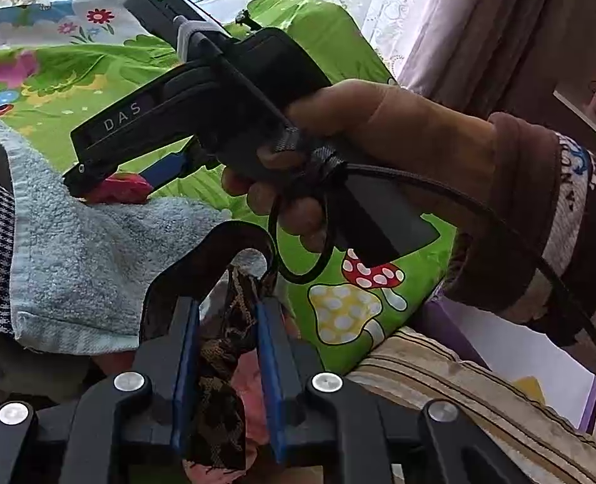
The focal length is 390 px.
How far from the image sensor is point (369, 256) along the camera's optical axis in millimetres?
192

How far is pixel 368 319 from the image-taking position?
0.29 meters

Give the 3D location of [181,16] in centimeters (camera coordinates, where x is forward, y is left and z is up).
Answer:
(17.4, 5.8, 12.0)

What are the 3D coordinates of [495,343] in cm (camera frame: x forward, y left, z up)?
(47.4, -27.8, -14.3)

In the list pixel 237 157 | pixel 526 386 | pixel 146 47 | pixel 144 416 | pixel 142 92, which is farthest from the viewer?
pixel 146 47

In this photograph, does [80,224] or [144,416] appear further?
[80,224]

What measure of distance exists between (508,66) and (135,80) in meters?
1.68

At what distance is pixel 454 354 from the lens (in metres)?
0.27

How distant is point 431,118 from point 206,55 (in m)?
0.11

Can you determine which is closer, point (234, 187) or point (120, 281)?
point (120, 281)

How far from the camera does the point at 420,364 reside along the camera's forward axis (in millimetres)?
245

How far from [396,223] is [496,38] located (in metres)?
1.71

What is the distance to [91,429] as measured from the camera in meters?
0.06

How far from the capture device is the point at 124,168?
1.035 ft

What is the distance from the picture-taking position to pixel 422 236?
185 mm

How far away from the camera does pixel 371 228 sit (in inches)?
7.31

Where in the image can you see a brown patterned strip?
[222,400]

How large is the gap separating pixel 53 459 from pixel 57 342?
0.234 ft
